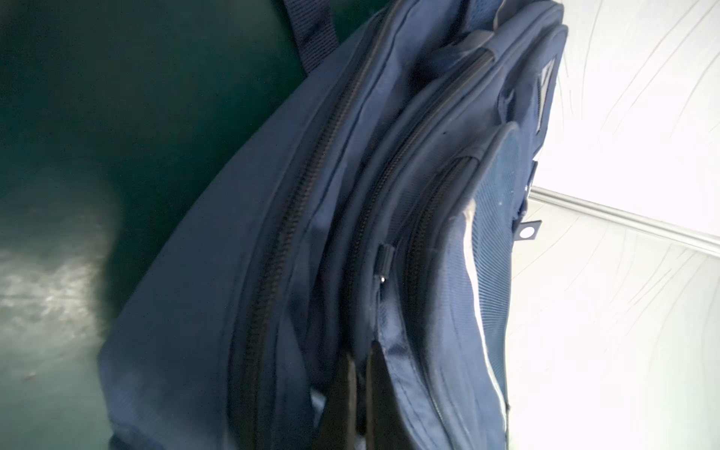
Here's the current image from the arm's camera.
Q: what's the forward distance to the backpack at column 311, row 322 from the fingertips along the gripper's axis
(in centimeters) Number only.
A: 0.7
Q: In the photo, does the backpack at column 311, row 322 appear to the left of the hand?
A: Yes.
